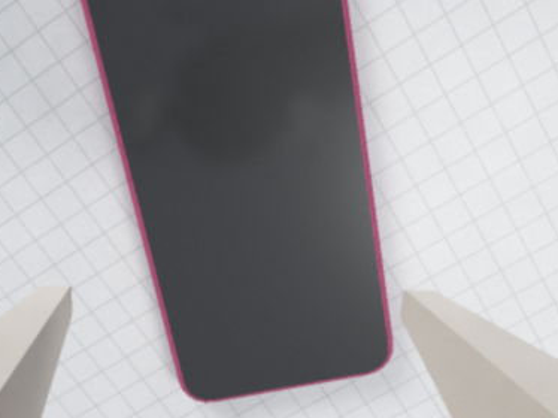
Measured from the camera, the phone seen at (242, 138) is 20.4 cm away.
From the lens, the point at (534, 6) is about 21.1 cm away.
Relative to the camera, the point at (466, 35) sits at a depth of 21.1 cm.
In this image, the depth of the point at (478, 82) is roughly 21.5 cm.
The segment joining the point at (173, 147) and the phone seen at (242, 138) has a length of 2.1 cm.
